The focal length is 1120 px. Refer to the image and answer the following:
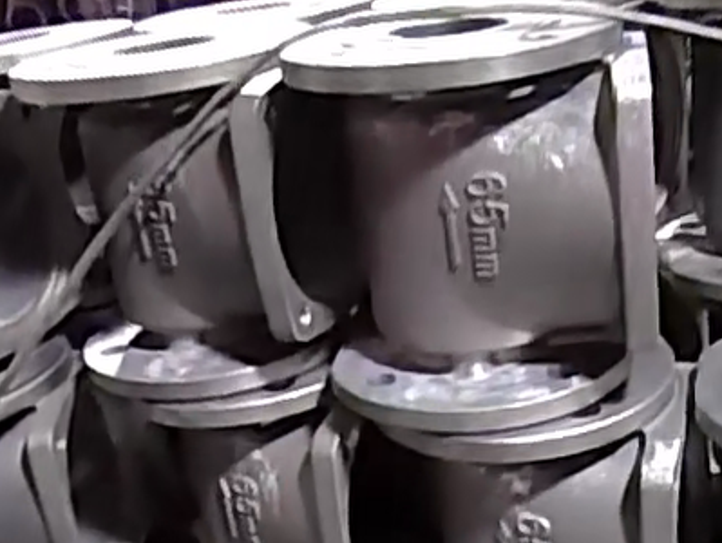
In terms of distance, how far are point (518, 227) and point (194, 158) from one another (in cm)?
18.8

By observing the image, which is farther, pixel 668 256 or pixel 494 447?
pixel 668 256

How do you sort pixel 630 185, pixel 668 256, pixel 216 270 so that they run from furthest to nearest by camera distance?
pixel 668 256 → pixel 216 270 → pixel 630 185

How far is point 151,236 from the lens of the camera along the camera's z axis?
2.177 ft

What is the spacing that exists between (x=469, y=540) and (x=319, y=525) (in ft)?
0.326

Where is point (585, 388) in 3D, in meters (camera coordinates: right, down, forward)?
(0.120, 0.062, 0.588)

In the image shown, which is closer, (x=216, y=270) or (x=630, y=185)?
(x=630, y=185)

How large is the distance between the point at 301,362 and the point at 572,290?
0.188 meters

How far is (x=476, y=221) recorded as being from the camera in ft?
1.838

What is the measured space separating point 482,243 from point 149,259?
21.8 cm

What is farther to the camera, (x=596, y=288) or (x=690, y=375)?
(x=690, y=375)

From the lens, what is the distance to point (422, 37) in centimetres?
58.7

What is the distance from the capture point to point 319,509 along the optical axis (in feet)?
2.202

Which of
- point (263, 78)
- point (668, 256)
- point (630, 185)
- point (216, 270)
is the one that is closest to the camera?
point (630, 185)

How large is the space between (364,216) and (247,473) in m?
0.189

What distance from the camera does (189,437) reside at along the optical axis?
33.99 inches

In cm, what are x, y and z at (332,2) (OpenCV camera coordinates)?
(-2.0, -19.4, 82.9)

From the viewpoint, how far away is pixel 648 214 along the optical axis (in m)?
0.543

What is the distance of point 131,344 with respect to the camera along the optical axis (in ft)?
2.388

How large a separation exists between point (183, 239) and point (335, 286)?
103 millimetres

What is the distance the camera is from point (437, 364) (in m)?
0.615

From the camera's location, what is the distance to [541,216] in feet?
1.816

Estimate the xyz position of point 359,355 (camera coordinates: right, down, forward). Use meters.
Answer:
(-0.001, 0.049, 0.652)
